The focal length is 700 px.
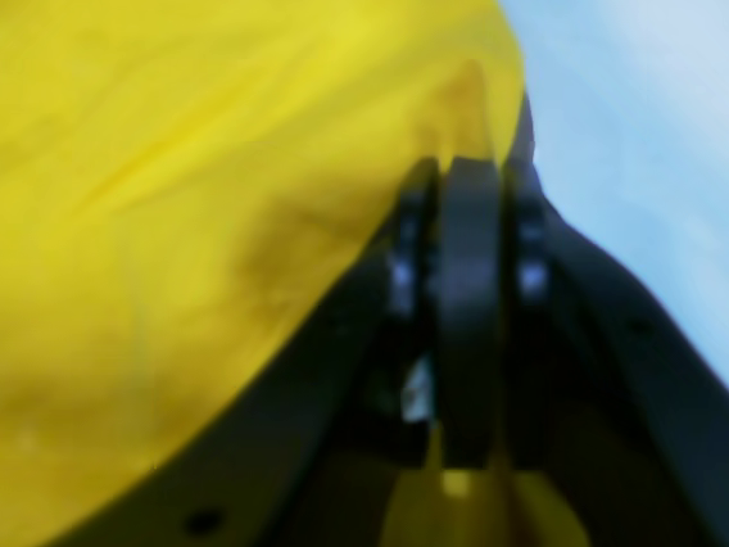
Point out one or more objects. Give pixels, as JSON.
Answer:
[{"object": "yellow fabric", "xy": [49, 199]}]

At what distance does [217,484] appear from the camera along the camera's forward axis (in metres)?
0.065

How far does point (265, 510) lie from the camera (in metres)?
0.061

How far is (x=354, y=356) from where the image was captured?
0.080 metres

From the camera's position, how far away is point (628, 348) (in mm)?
74

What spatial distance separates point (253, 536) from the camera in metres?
0.059

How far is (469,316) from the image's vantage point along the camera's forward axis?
0.090m

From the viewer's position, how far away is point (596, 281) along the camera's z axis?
0.278ft
